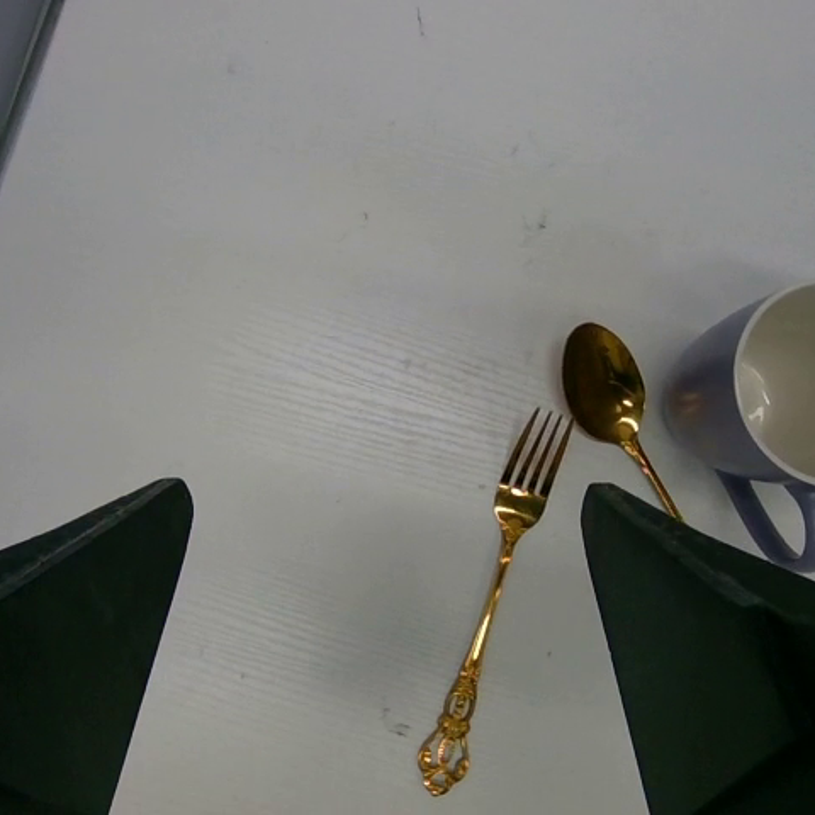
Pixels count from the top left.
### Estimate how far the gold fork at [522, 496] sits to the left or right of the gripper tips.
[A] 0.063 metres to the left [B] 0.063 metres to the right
[B] 0.063 metres to the right

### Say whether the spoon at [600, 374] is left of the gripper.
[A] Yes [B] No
[B] No

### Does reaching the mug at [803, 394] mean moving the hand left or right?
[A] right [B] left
[A] right

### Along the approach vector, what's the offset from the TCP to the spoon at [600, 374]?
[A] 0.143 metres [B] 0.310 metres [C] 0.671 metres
[A] 0.143 metres

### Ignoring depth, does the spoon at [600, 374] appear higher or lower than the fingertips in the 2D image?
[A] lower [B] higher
[B] higher

